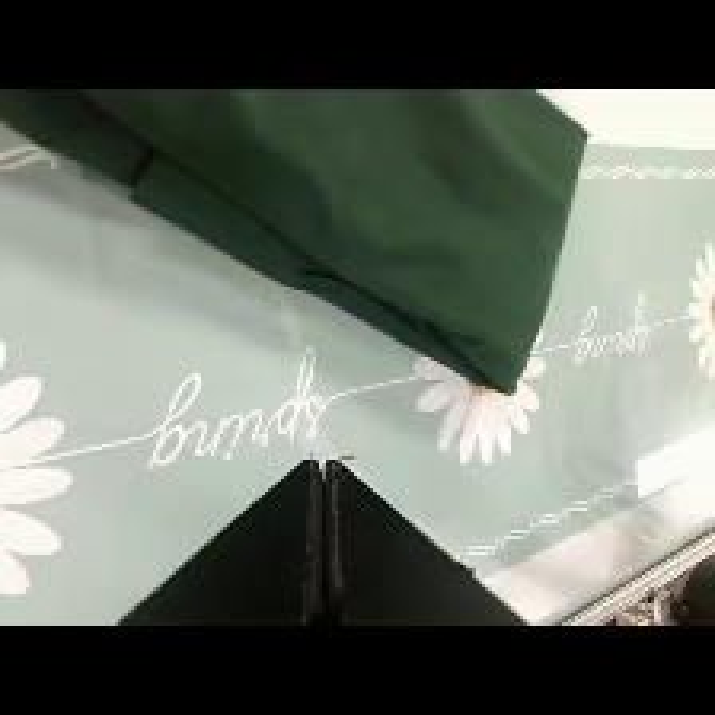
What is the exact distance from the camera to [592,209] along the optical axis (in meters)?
0.524

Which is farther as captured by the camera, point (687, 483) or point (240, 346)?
point (687, 483)

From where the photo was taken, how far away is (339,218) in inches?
14.69

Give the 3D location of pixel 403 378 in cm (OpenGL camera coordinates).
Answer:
(3.8, -0.4, -41.4)

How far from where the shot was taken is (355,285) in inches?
15.22

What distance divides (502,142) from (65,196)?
0.264m

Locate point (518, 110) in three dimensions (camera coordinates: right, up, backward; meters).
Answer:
(0.113, 0.159, -0.467)

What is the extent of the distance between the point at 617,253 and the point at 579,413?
0.121 metres

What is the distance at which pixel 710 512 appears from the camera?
633 mm

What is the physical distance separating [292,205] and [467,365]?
15.0cm

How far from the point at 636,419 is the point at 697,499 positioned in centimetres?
11.5

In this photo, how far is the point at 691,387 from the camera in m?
0.611

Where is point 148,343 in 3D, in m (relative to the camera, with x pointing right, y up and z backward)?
(-0.077, 0.011, -0.321)

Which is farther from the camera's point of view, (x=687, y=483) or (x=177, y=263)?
(x=687, y=483)

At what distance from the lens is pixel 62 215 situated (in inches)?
11.72

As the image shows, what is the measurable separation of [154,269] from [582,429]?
0.324m

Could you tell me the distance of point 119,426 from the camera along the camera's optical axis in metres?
0.313

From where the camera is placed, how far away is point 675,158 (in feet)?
1.938

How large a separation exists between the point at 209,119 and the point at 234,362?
0.348 feet

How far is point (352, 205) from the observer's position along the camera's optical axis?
1.240ft
